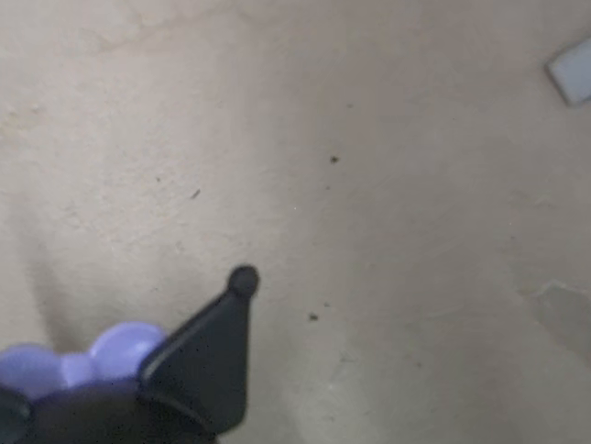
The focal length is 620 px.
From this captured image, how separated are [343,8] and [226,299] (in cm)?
9.5

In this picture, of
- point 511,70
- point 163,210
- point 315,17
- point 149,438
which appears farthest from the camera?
point 511,70

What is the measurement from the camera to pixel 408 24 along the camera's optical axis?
169mm

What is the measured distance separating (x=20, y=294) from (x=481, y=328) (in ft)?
0.35

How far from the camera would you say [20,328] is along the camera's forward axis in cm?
11.8

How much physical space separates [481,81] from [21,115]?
11.5 centimetres

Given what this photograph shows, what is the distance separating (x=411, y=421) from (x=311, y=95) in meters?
0.07

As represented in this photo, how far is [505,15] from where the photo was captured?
0.18 metres

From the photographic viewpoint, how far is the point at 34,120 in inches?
4.91

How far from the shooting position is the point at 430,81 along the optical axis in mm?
169

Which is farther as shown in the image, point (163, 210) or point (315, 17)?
point (315, 17)

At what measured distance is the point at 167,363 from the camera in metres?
0.09

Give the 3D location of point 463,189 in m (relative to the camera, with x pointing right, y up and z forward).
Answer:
(0.037, 0.008, 0.168)

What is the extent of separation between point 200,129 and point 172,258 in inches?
1.12

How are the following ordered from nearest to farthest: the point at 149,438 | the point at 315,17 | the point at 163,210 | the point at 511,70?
the point at 149,438
the point at 163,210
the point at 315,17
the point at 511,70

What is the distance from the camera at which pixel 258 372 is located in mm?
139

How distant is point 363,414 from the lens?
5.81 inches

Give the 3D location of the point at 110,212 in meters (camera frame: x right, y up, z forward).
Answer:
(-0.040, 0.002, 0.129)

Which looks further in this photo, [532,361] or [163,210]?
[532,361]

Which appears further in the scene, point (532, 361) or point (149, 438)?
point (532, 361)

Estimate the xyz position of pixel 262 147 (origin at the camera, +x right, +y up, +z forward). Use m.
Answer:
(-0.009, 0.016, 0.147)

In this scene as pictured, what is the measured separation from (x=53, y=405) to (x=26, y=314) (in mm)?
40

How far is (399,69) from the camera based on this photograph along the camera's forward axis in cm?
16.6
